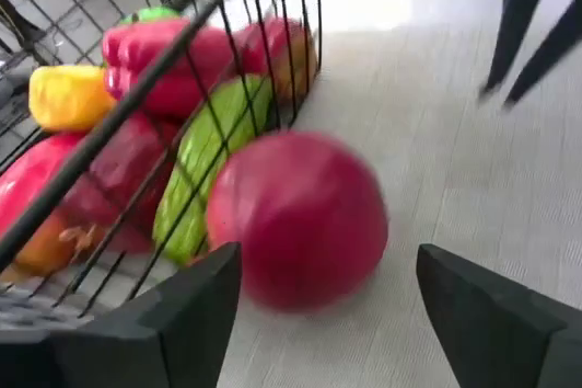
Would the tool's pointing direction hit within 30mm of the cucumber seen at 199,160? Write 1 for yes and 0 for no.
0

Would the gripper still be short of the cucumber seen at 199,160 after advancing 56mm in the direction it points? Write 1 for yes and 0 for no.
1

